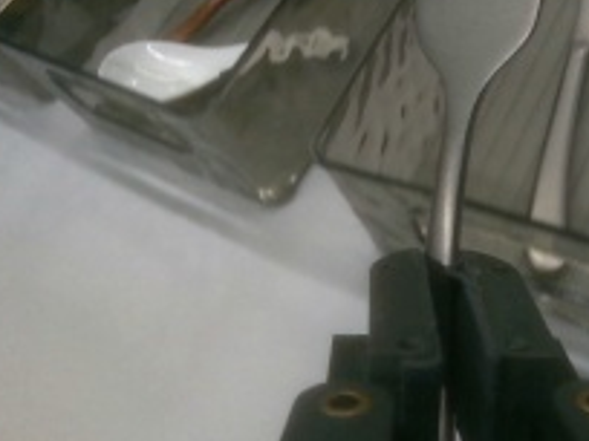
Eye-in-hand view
Operator: Is point (70, 436) more distant from the camera than 10 cm? Reply YES or NO.
Robot: YES.
Operator: Tell me if point (512, 223) is farther away than point (529, 93). Reply YES or NO.
Robot: NO.
Operator: is point (140, 162) more distant from the lens than point (232, 281)
Reply YES or NO.
Robot: YES.
Operator: Check whether the distance from the camera to point (171, 381) exceeds 14 cm. Reply YES or NO.
Robot: YES.
Operator: I'm wondering how far point (212, 145) is from point (232, 281). Tell me briefly.
Robot: 6.6 cm or so.
Operator: Point (212, 145) is how far from the camera? Tell me briefly.
Robot: Depth: 26.7 cm.
Operator: Using depth, how far is point (512, 223) from point (171, 381)? Tell me briefly.
Robot: About 17.4 cm apart.
